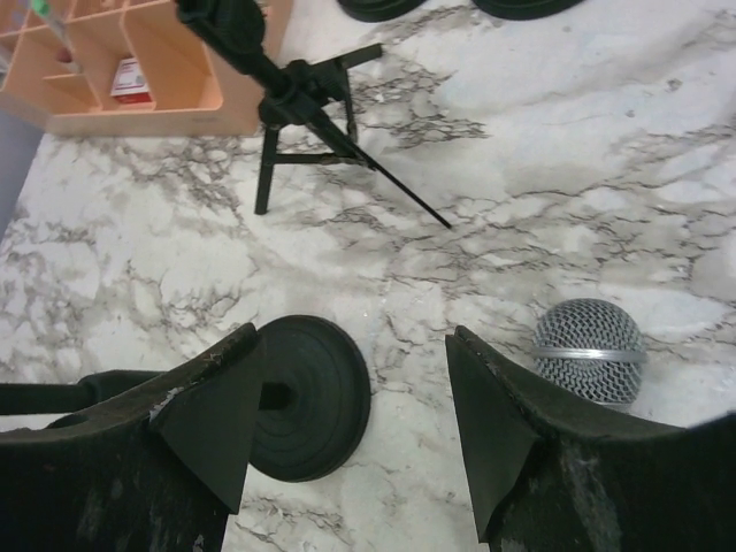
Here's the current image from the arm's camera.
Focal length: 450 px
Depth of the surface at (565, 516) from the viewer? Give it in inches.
2.5

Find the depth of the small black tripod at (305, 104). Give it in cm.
24.5

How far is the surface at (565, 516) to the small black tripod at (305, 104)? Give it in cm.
23.2

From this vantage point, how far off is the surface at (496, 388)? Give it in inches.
3.6

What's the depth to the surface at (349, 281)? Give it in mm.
312

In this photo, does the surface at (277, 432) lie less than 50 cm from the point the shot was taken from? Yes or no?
yes

